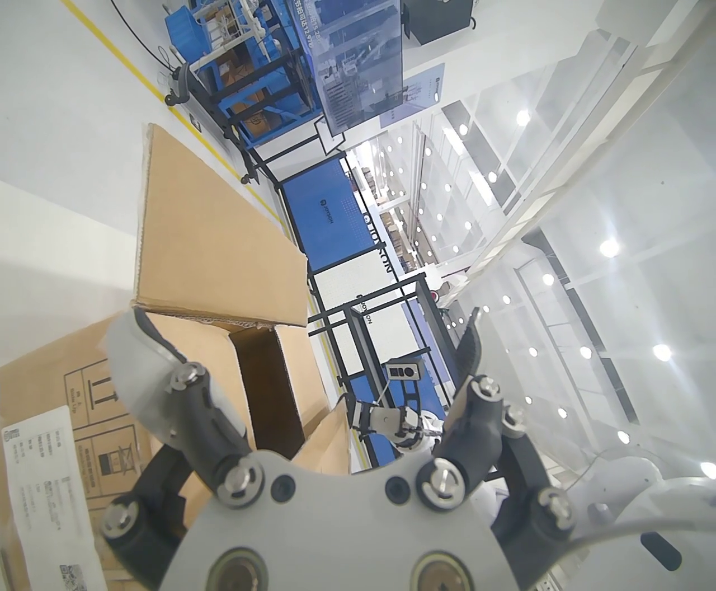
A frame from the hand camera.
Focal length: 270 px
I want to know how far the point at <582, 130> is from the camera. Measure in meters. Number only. 3.30
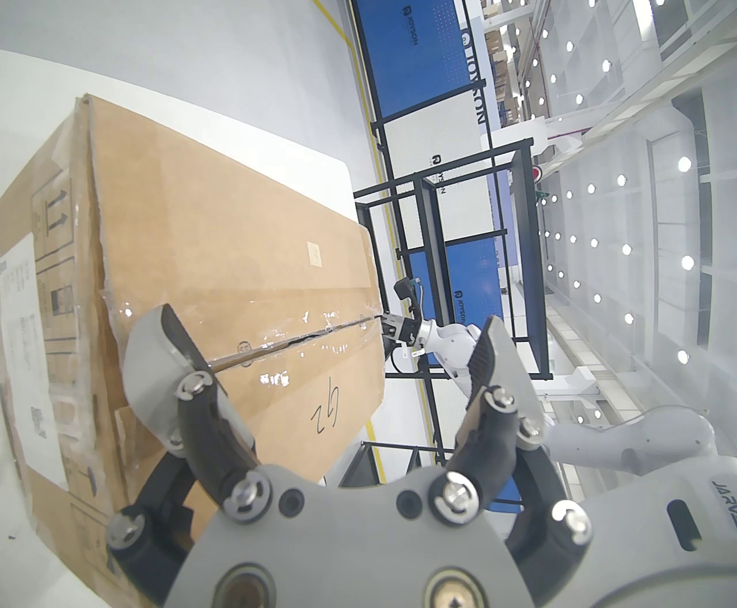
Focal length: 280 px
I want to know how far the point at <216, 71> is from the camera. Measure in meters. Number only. 1.15
